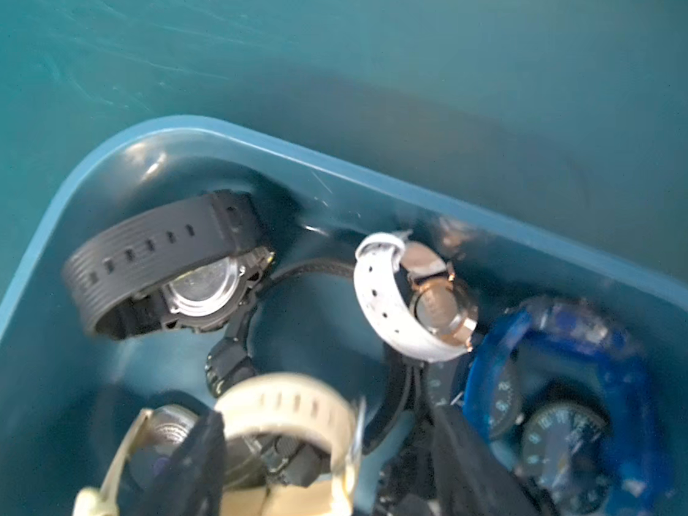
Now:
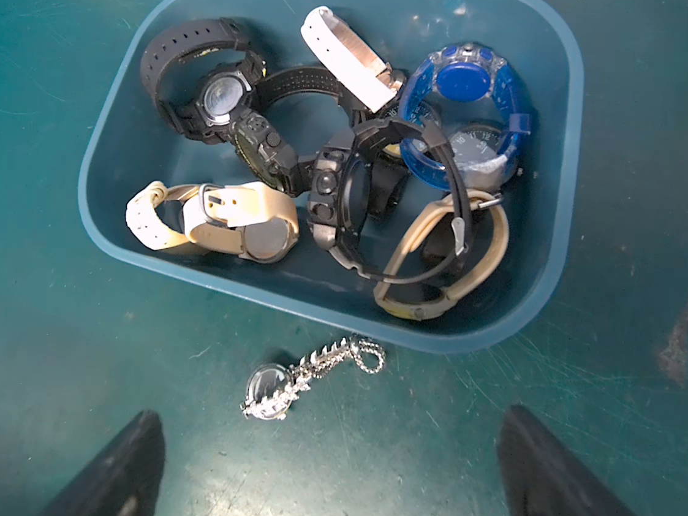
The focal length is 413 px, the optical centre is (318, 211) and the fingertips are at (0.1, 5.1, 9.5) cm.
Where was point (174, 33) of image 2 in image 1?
[131, 236]
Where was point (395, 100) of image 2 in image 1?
[466, 357]
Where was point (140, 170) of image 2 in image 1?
[55, 392]
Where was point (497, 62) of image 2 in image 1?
[628, 350]
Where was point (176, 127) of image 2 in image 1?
[120, 331]
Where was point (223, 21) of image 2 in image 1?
[216, 202]
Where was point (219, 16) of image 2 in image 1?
[210, 180]
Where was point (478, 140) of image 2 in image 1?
[569, 426]
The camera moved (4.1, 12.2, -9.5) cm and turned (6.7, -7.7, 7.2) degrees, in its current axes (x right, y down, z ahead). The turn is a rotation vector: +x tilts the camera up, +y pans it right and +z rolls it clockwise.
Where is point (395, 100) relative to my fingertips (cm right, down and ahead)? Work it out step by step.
Match in image 1: (466, 357)
Lens distortion: small
With the camera's turn undone = (466, 357) rotated by (-6.7, 7.7, -7.2) degrees = (565, 399)
Parallax in y = 399 − 100 = 299 px
Pixels from centre = 399 − 211 = 188 px
Depth = (focal length × move down − pixels from centre × move ahead) / parallax = (413 × 12.2 − 188 × (-9.5)) / 299 = (5038.6 − (-1786)) / 299 = 6824.6 / 299 = 22.8 cm
Right of the camera ≈ 4.3 cm
Down from the camera ≈ -5.7 cm
Offset = (right, down, depth) − fingertips = (4.3, -5.7, 22.8) − (0.1, 5.1, 9.5) = (4.2, -10.8, 13.3) cm
Would closing now pinch that exact spot? no
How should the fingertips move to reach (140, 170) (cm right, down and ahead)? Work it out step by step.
Match in image 1: (55, 392)
Lens distortion: small
With the camera's turn undone = (55, 392) rotated by (-6.7, 7.7, -7.2) degrees = (140, 466)
Parallax in y = 466 − 170 = 296 px
Pixels from centre = 466 − 211 = 255 px
Depth = (focal length × move down − pixels from centre × move ahead) / parallax = (413 × 12.2 − 255 × (-9.5)) / 296 = (5038.6 − (-2422.5)) / 296 = 7461.1 / 296 = 25.2 cm
Right of the camera = (x − centre x) × depth / focal length = (140 − 318) × 25.2 / 413 = -10.9 cm
Down from the camera = (y − centre y) × depth / focal length = (170 − 211) × 25.2 / 413 = -2.5 cm
Offset = (right, down, depth) − fingertips = (-10.9, -2.5, 25.2) − (0.1, 5.1, 9.5) = (-11.0, -7.6, 15.7) cm
Would closing now pinch that exact spot? no
